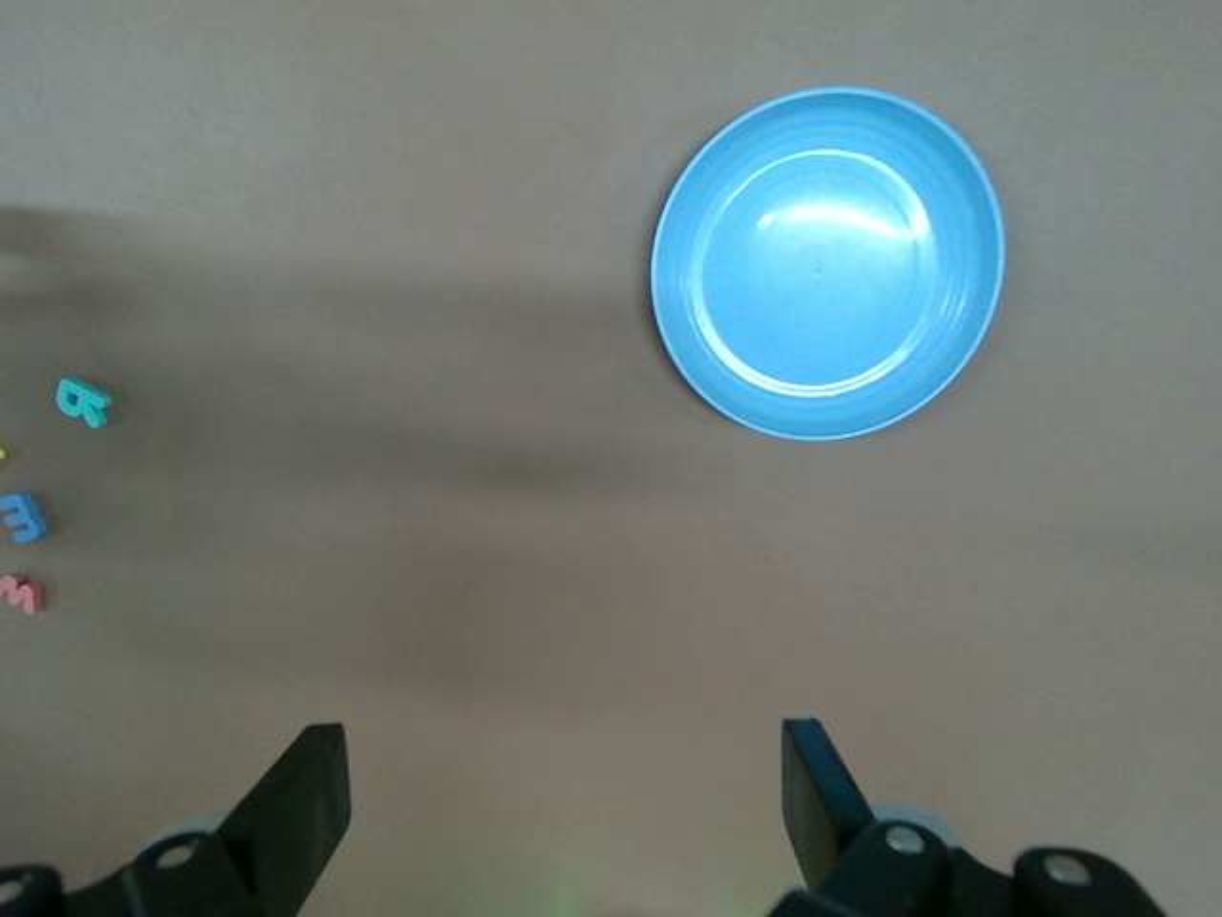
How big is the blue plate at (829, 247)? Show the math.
True size ≈ 19.5 cm
Edge pixels: (828, 88), (828, 438)
Size in the image = 438 − 88 = 350 px
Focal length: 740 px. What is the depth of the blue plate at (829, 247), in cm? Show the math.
Depth = focal length × true size ÷ size in the image = 740 × 19.5 ÷ 350 = 41.2 cm
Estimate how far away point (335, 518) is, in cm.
53.1
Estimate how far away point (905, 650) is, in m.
0.511
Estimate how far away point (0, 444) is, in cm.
54.5
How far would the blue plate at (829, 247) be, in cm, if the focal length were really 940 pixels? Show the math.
Depth = focal length × true size ÷ size in the image = 940 × 19.5 ÷ 350 = 52.4 cm
